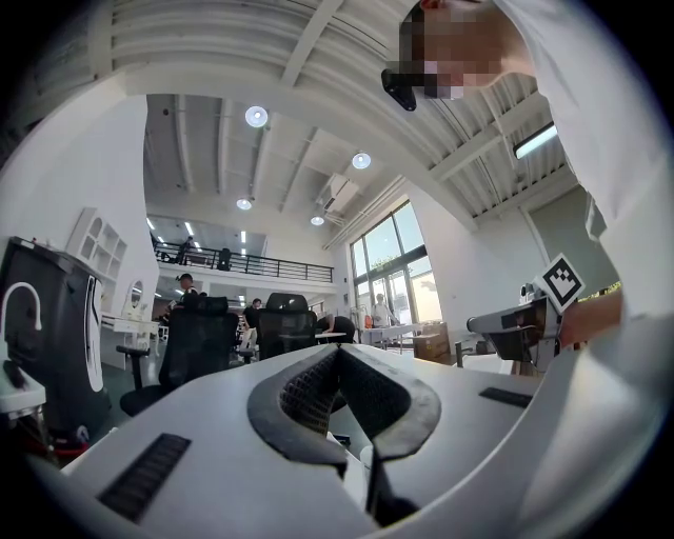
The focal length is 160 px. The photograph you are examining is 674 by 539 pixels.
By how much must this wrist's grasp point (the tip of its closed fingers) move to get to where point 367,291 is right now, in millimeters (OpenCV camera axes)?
(1177, 795, 5950)

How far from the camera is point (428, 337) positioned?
2.868 m

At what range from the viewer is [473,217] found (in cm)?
279.8

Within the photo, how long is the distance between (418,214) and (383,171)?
7.487 feet

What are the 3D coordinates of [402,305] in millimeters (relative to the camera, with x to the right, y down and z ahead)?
(2090, 1155, 4736)

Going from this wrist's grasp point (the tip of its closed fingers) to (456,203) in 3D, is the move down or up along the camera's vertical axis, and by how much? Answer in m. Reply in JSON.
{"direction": "up", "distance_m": 1.099}

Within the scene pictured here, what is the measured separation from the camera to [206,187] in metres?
4.880

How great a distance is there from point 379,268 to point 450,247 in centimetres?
266.8

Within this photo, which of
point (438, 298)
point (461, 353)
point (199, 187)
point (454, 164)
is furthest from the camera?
point (199, 187)

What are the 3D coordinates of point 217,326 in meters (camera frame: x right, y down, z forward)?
(-0.879, 0.428, 0.983)

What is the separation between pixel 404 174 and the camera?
5.206 feet

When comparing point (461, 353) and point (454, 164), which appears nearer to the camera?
point (461, 353)

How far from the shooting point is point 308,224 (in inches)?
297.66

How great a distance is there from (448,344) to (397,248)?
3.289 meters

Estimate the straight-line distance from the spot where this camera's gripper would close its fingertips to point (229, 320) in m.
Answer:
1.306

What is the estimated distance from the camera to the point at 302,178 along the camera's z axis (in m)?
5.481

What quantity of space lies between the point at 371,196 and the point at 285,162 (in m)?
3.324

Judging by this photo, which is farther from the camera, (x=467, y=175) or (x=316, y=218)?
(x=316, y=218)

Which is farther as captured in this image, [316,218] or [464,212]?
[316,218]

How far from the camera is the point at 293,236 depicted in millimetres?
7042

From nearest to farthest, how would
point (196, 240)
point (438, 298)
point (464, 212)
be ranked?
point (464, 212), point (438, 298), point (196, 240)

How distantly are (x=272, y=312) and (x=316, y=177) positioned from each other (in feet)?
18.798

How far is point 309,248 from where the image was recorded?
24.112 feet

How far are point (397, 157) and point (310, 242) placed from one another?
249.19 inches

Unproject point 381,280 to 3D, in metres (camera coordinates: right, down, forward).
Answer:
(1.629, 0.408, 5.586)

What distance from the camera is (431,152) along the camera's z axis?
1537 millimetres

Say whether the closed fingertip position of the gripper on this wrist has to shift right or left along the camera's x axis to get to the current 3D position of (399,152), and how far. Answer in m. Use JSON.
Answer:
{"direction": "right", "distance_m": 0.640}
